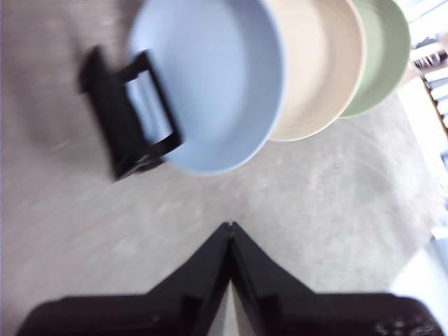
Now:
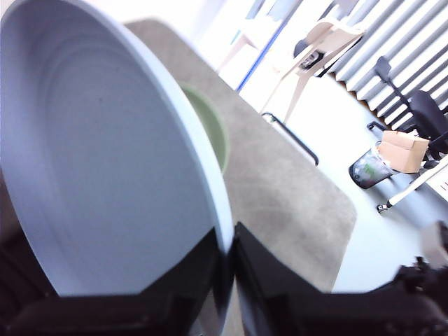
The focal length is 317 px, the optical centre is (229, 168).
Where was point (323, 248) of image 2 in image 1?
[408, 230]
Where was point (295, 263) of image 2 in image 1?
[382, 229]
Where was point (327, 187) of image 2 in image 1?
[427, 179]
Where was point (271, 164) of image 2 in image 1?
[388, 131]
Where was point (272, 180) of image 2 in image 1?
[385, 145]
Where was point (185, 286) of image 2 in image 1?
on the gripper
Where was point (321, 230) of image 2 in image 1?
[411, 214]
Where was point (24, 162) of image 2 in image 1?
out of view
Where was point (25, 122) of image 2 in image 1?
out of view
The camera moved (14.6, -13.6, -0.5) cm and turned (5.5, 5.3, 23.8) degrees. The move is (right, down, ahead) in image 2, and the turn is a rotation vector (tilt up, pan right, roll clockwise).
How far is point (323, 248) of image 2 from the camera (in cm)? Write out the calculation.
Same point in image 1: (408, 230)
Lens distortion: small
Without the rotation = (408, 230) rotated by (-5.5, -5.3, -23.8) degrees = (389, 188)
Parallax in x = 389 - 323 = 66 px
Pixels from centre = 389 - 229 = 160 px
Depth = (focal length * move right - pixels from centre * move ahead) / parallax = (317 * 14.6 - 160 * (-0.5)) / 66 = (4628.2 - (-80)) / 66 = 4708.2 / 66 = 71.3 cm
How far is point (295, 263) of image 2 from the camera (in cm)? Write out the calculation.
Same point in image 1: (382, 229)
Lens distortion: small
Without the rotation = (382, 229) rotated by (-5.5, -5.3, -23.8) degrees = (367, 197)
Parallax in x = 367 - 295 = 72 px
Pixels from centre = 367 - 229 = 138 px
Depth = (focal length * move right - pixels from centre * move ahead) / parallax = (317 * 14.6 - 138 * (-0.5)) / 72 = (4628.2 - (-69)) / 72 = 4697.2 / 72 = 65.2 cm
